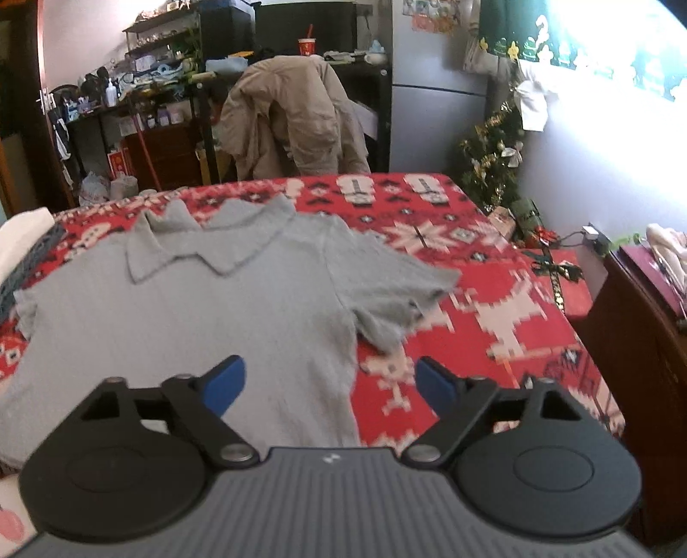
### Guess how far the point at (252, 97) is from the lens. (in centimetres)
98.9

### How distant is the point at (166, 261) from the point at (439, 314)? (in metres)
0.339

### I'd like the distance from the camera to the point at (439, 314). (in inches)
11.9

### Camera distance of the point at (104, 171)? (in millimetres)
1762

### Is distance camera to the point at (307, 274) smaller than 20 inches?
yep

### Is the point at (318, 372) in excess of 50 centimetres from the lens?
nope

